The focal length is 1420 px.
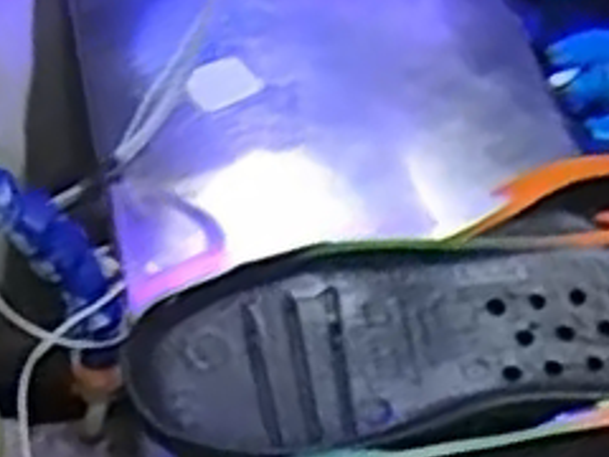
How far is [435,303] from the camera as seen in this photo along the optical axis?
592 mm

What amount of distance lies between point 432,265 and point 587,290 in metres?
0.063

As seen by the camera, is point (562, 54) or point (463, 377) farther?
point (562, 54)

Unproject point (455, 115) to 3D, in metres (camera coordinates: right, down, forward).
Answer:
(0.078, -0.058, 0.753)

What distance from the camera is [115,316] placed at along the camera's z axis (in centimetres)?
59.9

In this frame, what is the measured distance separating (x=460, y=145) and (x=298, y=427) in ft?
0.772

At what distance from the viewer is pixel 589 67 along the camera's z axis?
82.3cm

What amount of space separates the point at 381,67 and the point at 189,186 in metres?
0.119

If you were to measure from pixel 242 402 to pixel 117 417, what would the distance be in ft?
0.428

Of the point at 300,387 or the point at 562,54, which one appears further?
the point at 562,54

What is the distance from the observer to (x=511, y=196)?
0.658 m

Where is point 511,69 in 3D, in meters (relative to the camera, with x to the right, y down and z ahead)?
(0.110, -0.084, 0.781)

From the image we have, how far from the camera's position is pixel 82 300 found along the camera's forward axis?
586 millimetres

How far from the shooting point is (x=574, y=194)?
656mm

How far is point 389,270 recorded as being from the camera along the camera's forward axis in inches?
23.51

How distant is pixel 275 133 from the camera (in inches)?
29.12

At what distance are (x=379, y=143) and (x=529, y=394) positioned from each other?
0.659 ft

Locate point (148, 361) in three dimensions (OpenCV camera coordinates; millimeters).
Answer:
(-62, 53, 556)

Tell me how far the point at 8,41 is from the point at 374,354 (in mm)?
444

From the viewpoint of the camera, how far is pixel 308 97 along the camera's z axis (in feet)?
2.455
